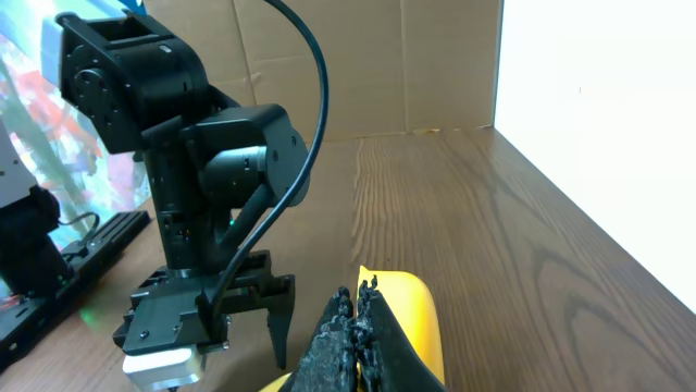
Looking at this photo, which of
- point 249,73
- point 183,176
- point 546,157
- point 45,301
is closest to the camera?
point 183,176

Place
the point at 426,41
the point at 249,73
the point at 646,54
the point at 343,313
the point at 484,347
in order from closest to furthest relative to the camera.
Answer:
1. the point at 343,313
2. the point at 484,347
3. the point at 646,54
4. the point at 426,41
5. the point at 249,73

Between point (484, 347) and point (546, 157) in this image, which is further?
point (546, 157)

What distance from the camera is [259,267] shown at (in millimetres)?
305

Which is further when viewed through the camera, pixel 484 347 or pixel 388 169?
pixel 388 169

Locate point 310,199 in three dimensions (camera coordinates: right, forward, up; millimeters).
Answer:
(-66, 677, -11)

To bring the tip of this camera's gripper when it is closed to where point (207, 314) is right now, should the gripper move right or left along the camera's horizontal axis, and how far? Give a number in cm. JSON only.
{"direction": "left", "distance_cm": 9.0}

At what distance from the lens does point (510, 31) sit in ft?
2.534

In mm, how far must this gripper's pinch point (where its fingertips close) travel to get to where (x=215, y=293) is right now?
161

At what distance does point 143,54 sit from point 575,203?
0.616m

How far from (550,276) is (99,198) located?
4.264 feet

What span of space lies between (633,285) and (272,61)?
0.844 m

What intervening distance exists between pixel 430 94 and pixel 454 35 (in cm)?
14.4

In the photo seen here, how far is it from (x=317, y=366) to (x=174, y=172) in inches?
8.70

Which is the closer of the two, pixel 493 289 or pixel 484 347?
pixel 484 347

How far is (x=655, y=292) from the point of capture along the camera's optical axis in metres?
0.391

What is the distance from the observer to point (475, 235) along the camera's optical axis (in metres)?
0.522

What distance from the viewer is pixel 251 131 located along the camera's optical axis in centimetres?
22.6

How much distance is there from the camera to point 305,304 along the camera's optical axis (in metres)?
0.431

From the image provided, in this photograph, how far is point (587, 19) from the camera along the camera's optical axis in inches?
19.72

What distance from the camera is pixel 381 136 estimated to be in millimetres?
964

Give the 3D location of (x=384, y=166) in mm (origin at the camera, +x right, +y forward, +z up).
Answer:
(88, 786, 62)

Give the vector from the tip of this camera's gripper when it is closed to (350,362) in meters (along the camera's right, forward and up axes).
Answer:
(0.001, -0.030, 0.004)

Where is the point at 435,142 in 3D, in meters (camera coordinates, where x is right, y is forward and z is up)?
(0.228, 0.887, 0.131)

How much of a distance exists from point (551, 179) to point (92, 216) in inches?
32.70

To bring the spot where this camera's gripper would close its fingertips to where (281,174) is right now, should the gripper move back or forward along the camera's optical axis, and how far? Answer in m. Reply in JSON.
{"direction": "forward", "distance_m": 0.143}

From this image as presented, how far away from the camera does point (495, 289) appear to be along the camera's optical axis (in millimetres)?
421
